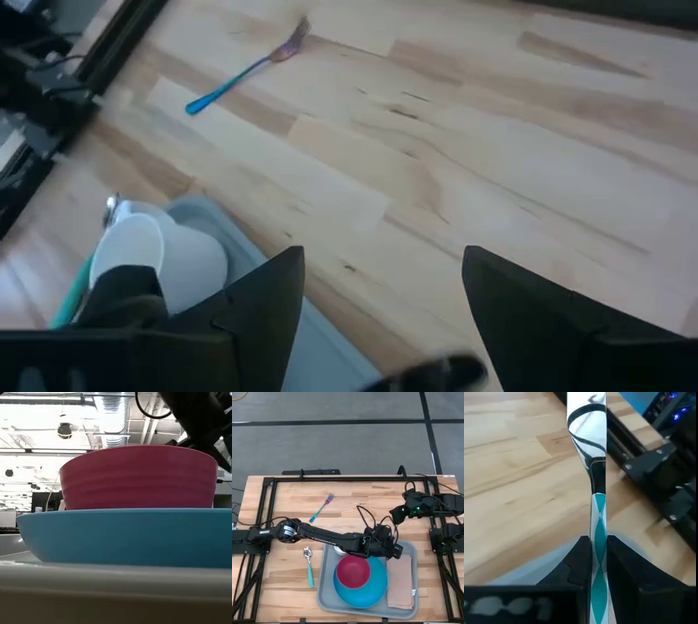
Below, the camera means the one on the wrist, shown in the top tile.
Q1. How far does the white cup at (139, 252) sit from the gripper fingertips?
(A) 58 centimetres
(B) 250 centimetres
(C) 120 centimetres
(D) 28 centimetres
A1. (D) 28 centimetres

